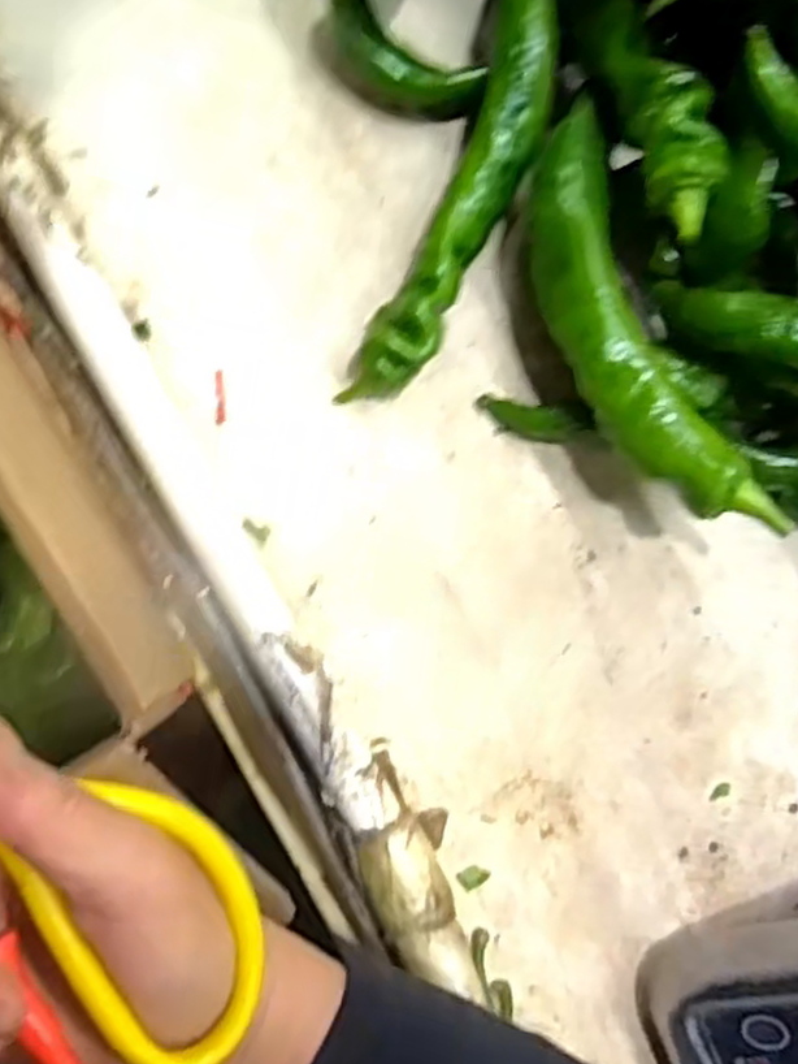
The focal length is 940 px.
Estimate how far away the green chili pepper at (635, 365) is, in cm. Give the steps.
Endpoints: (576, 100), (778, 530)
Physical span ≈ 19.8 cm
Apparent span = √((778 - 576)² + (530 - 100)²) = 475 px
Depth = focal length · physical span / apparent span = 940 · 19.8 / 475 = 39.2 cm
